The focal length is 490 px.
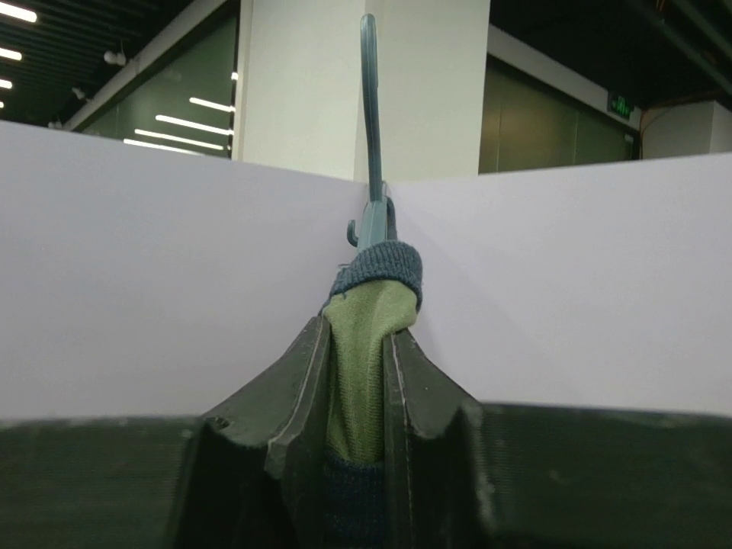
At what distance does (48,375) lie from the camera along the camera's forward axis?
79.7cm

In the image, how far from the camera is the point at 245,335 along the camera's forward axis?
3.336ft

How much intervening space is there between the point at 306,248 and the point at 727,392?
78.3 centimetres

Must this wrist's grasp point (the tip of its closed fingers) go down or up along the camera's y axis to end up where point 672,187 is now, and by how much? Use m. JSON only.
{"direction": "up", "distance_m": 0.146}

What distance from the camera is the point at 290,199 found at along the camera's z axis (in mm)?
1066

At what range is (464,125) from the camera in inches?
67.59

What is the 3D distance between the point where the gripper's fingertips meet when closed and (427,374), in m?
0.055

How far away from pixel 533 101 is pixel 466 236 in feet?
12.524

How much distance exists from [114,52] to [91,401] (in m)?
3.741

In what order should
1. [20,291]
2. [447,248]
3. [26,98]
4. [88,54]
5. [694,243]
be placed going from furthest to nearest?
[26,98] > [88,54] > [447,248] > [20,291] > [694,243]

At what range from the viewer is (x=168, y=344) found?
0.917 metres

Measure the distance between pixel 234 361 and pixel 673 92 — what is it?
517.5 centimetres

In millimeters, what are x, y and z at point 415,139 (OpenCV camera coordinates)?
(162, -437, 1598)

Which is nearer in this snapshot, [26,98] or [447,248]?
[447,248]

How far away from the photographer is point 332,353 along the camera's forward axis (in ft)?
0.417

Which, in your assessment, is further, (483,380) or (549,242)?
(483,380)

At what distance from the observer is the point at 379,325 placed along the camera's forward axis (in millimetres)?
125

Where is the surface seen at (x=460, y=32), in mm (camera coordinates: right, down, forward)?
(327, -841, 1704)

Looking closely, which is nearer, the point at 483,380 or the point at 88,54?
the point at 483,380

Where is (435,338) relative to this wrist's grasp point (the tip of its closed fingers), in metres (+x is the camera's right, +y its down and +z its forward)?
(0.153, 0.119, 0.907)

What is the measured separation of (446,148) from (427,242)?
69.5 centimetres

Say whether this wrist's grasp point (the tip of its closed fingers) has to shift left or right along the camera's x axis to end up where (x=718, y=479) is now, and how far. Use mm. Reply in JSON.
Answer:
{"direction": "right", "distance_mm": 27}

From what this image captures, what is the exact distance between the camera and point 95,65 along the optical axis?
3.862 m

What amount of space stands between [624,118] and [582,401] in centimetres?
499.0

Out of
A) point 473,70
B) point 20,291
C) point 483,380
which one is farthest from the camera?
point 473,70

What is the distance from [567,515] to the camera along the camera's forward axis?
30 mm

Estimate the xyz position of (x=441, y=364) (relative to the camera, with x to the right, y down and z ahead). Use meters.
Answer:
(0.160, 0.190, 1.042)
